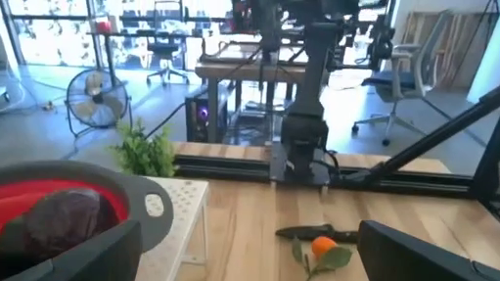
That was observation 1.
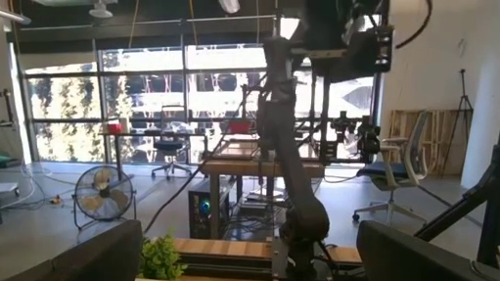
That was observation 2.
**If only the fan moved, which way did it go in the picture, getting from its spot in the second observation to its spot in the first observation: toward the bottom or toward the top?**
Toward the top

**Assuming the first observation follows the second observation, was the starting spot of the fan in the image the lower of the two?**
Yes

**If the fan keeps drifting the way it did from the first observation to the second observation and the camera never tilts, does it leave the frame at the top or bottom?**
Bottom

